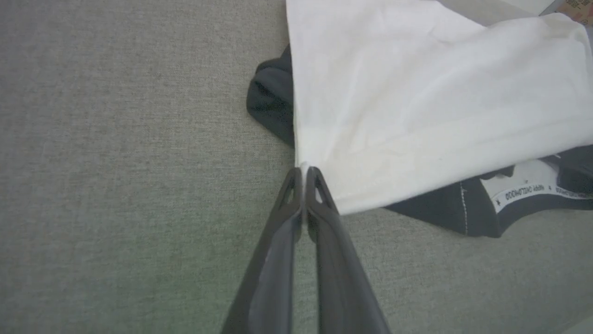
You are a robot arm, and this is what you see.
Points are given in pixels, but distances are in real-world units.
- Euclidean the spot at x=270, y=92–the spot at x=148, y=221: 11cm
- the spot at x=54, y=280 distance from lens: 10cm
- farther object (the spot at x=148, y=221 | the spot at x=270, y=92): The spot at x=270, y=92
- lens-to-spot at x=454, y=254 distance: 17cm
